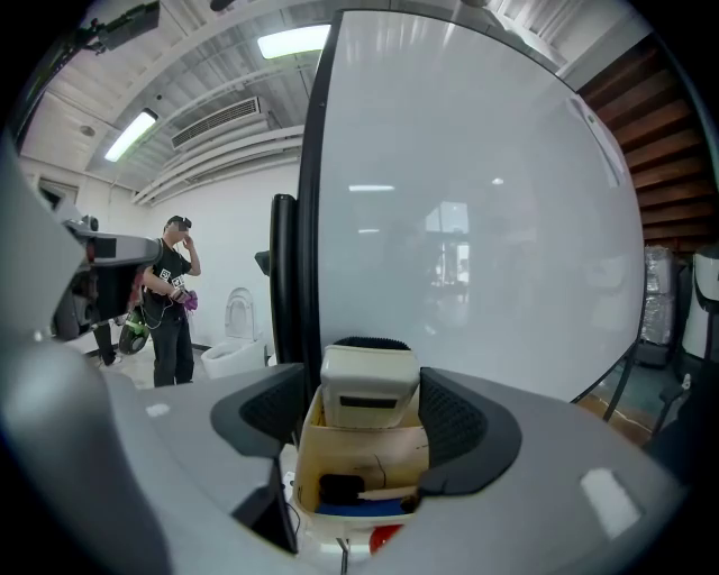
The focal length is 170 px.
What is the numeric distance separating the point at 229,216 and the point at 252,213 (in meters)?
0.400

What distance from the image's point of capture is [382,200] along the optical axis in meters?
0.137

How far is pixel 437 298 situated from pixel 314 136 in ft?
0.639

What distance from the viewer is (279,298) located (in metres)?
0.131

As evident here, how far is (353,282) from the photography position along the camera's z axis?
0.140 m

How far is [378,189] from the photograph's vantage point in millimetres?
136

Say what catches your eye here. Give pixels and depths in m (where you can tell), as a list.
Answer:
- whiteboard [483, 226]: 0.137 m
- cream-white eraser [370, 386]: 0.074 m
- tan cardboard holder [363, 455]

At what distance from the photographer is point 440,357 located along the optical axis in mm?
147

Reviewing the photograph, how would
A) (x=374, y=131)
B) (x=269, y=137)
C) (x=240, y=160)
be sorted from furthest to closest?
1. (x=240, y=160)
2. (x=269, y=137)
3. (x=374, y=131)

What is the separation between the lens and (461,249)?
5.47 inches

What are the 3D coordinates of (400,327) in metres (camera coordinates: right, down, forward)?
(0.034, 0.037, 0.143)

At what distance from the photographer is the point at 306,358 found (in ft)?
0.451

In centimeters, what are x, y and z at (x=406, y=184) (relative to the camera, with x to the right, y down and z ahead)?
(4.0, -9.0, 13.6)

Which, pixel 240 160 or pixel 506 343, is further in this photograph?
pixel 240 160

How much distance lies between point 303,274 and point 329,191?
0.076 m

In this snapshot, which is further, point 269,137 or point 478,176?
point 269,137

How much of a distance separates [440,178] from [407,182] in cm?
3.5

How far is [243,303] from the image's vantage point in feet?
5.226
